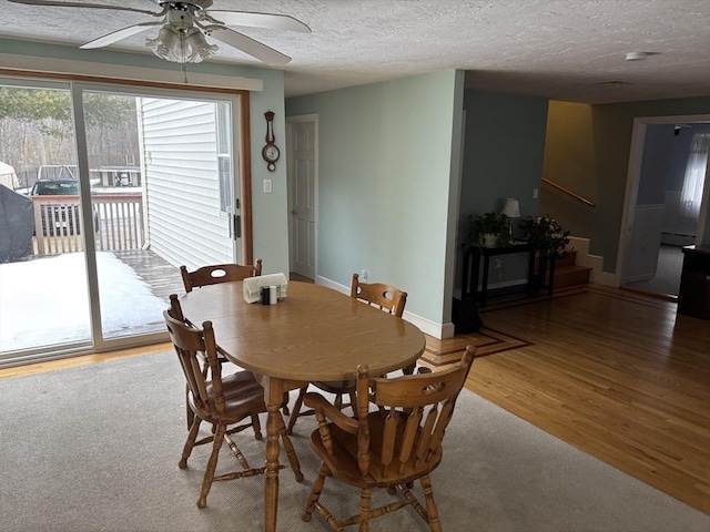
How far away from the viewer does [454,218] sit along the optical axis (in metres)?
4.38

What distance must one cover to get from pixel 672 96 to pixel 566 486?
5110 mm

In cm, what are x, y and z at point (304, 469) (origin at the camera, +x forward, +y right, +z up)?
(261, -25, -102)

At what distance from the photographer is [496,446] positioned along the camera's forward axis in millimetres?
2855

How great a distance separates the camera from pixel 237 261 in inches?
176

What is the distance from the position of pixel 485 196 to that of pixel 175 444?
166 inches

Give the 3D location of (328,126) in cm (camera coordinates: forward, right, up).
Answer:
(586, -29, 156)

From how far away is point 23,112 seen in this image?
3.63 m

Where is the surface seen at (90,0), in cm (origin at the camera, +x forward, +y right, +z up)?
(255, -129, 130)

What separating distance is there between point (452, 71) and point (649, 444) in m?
2.95

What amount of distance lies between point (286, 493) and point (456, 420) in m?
1.17

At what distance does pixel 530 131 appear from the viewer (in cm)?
597

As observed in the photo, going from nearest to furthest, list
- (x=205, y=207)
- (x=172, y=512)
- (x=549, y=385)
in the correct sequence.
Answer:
(x=172, y=512)
(x=549, y=385)
(x=205, y=207)

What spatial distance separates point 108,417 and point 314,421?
1202 mm

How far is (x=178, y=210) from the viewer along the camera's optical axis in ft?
14.5

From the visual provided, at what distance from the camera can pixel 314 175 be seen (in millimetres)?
6234

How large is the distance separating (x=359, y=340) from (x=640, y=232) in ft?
19.2

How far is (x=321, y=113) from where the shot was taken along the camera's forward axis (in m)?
5.96

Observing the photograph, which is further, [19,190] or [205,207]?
[205,207]

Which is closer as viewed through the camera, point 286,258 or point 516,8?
point 516,8

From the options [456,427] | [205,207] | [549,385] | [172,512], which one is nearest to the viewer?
[172,512]

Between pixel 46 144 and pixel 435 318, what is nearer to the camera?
pixel 46 144

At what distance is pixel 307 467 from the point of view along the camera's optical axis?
2627mm
